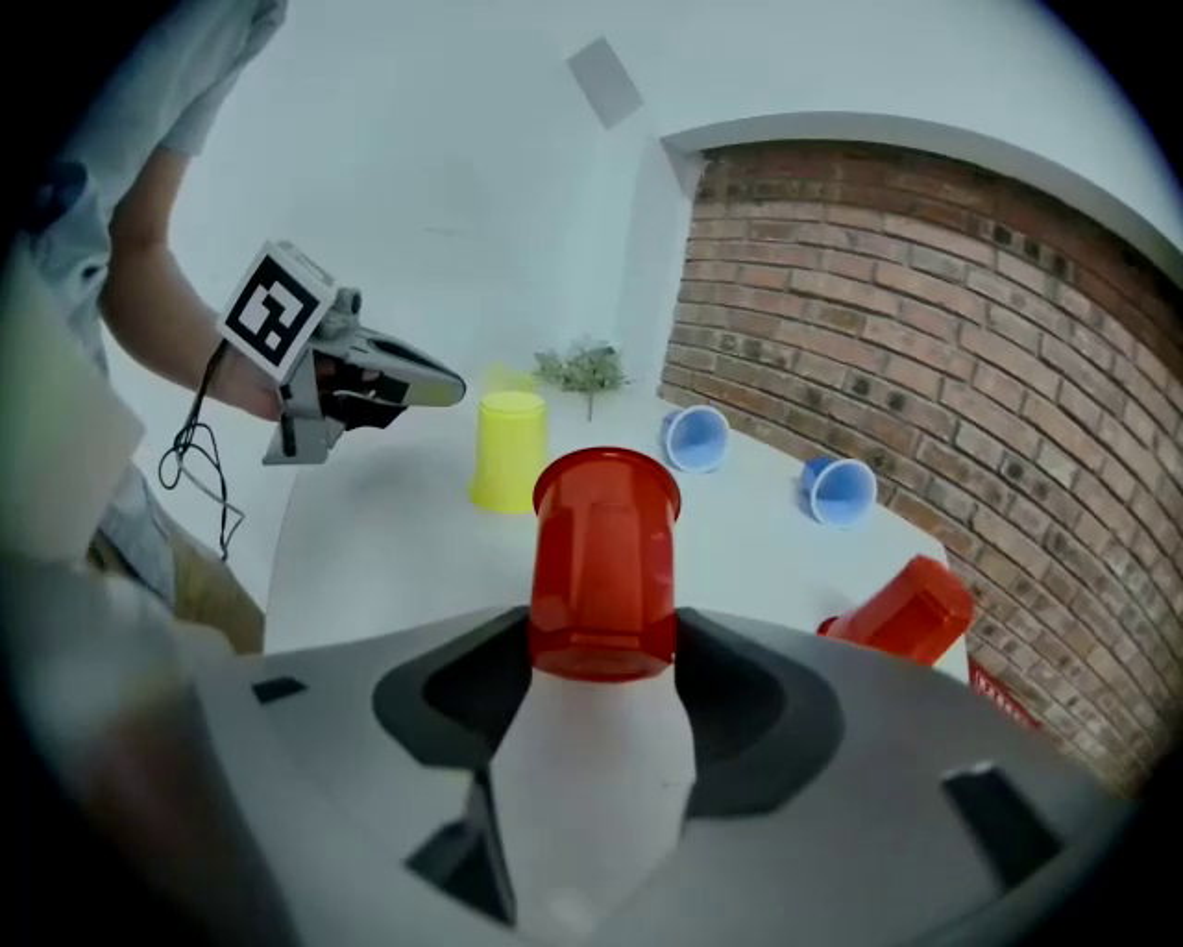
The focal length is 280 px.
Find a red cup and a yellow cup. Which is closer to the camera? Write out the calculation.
Red cup: at (605, 504), depth ≈ 10.2 cm
Yellow cup: at (511, 430), depth ≈ 18.0 cm
Comparison: 10.2 < 18.0
Closer to the camera: red cup
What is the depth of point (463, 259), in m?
0.479
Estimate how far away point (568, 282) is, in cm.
65.0
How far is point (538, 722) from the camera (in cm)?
9.2
